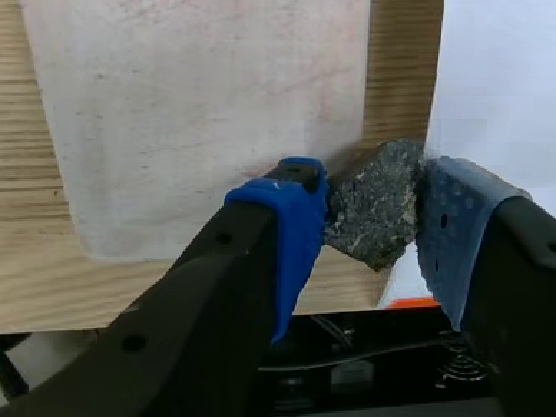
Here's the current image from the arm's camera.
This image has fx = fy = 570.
1. Is the camera closer to the pale rectangular streak plate near (191, 35) than to point (440, 145)?
yes
2. Tell me the distance from the camera to point (346, 212). Use a full sentence.
The camera is separated from point (346, 212) by 0.145 m.
3. Give me the depth of point (252, 326). Use a full sentence.
From where the picture was taken, point (252, 326) is about 0.110 m away.
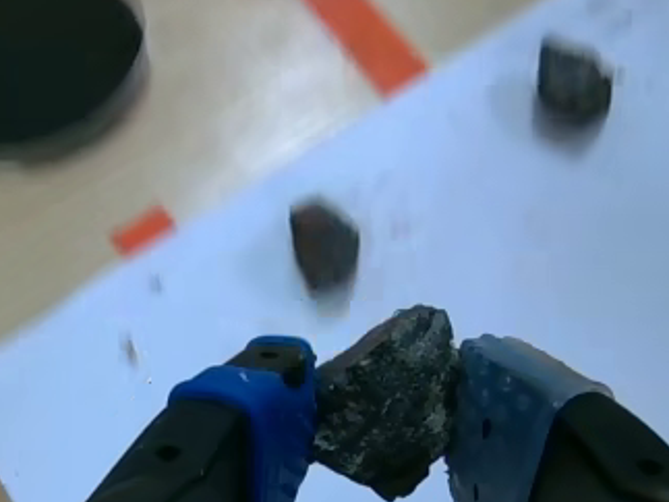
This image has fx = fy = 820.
4. Is the camera closer to point (106, 447) than to the dark mineral near (388, 391)?
no
5. Tell me the distance from the camera to point (330, 140). Use a full sentence.
The camera is separated from point (330, 140) by 0.267 m.
6. Give me the depth of point (423, 237). Use a full sentence.
From where the picture was taken, point (423, 237) is about 0.254 m away.
